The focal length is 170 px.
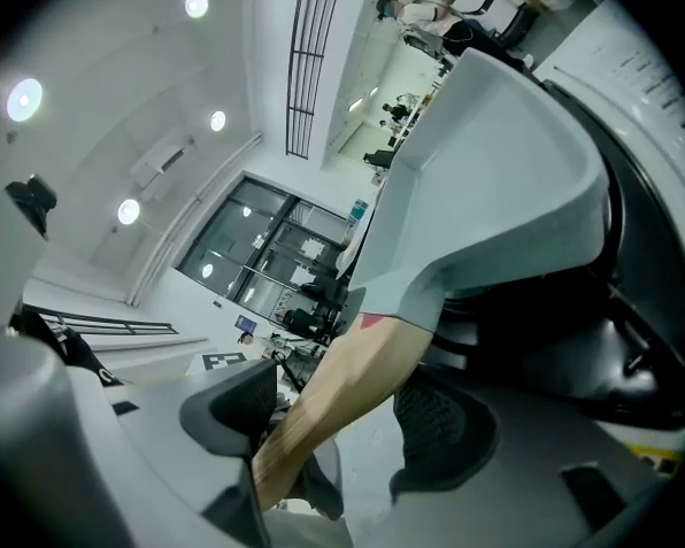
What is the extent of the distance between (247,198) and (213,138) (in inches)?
84.50

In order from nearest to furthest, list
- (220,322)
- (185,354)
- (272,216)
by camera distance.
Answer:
(185,354) < (220,322) < (272,216)

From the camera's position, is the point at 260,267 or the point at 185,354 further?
the point at 260,267

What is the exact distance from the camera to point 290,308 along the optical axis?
3.983m

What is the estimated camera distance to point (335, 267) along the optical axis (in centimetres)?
465.8

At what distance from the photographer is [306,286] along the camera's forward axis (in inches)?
160.31

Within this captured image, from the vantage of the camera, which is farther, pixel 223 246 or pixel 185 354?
pixel 223 246

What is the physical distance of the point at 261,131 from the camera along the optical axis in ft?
14.411

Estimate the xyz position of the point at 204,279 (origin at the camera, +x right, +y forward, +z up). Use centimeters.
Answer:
(-361.4, 377.1, -14.2)

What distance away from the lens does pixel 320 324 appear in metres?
3.315

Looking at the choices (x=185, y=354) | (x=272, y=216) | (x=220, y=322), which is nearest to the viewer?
(x=185, y=354)

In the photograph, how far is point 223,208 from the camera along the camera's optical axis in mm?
4400

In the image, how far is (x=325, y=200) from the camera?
4854 mm

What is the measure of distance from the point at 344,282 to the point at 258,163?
4.650 meters

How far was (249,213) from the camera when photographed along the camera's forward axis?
4572mm

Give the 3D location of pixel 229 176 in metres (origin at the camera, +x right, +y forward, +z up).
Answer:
(-3.426, 4.293, 3.020)

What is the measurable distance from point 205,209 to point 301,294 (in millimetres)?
3644

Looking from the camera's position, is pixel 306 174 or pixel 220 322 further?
pixel 306 174

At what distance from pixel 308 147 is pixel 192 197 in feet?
11.863

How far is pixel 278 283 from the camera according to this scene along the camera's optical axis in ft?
13.570

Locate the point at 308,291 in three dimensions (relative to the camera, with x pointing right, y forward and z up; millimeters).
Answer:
(-823, 4135, -419)

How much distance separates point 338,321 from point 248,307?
2.224 meters

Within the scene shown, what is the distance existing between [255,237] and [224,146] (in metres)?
3.209
